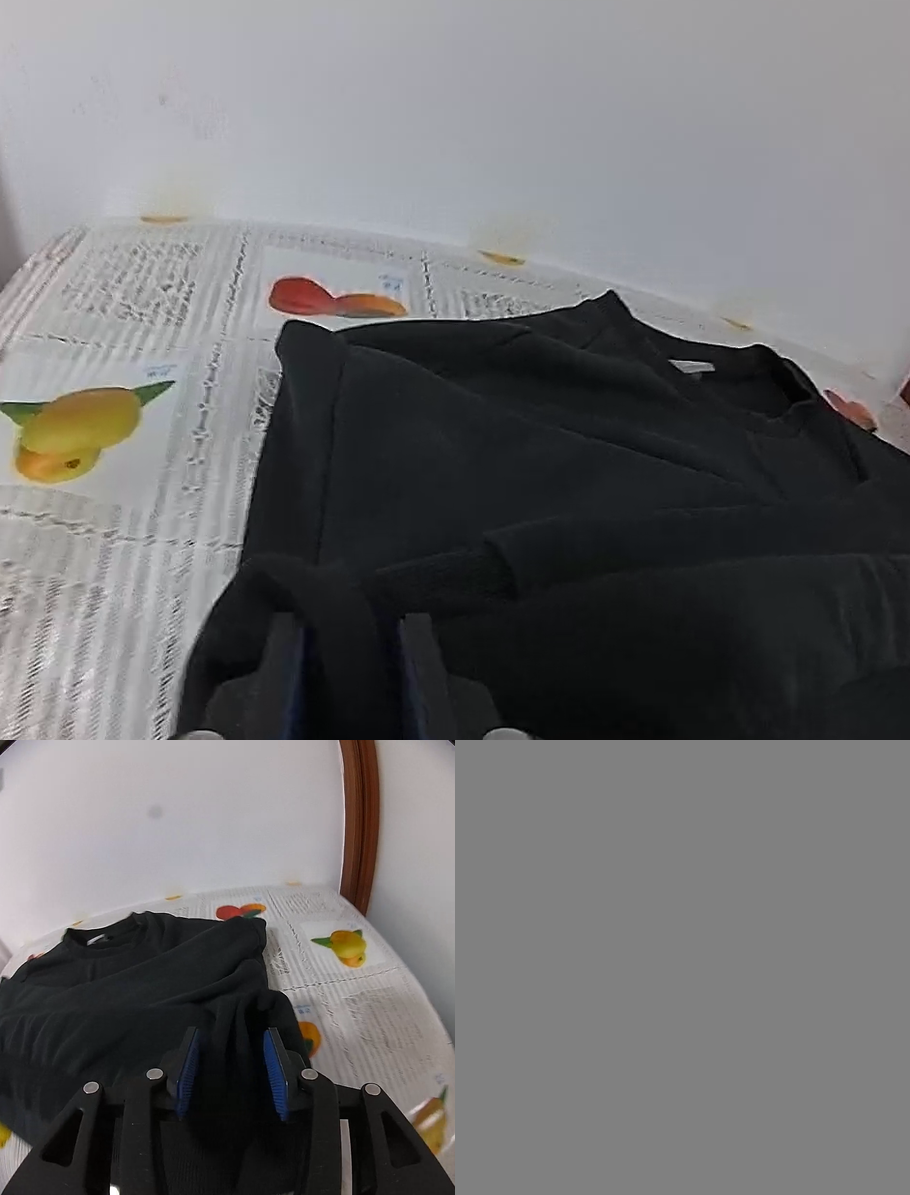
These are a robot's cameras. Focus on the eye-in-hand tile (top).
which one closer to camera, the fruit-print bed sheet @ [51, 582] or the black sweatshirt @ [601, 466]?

It's the fruit-print bed sheet.

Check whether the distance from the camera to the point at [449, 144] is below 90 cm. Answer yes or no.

yes

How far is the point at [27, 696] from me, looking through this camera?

12.9 cm.

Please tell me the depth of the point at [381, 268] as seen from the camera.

The depth is 39.8 cm.

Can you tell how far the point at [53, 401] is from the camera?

22.7 cm or so.

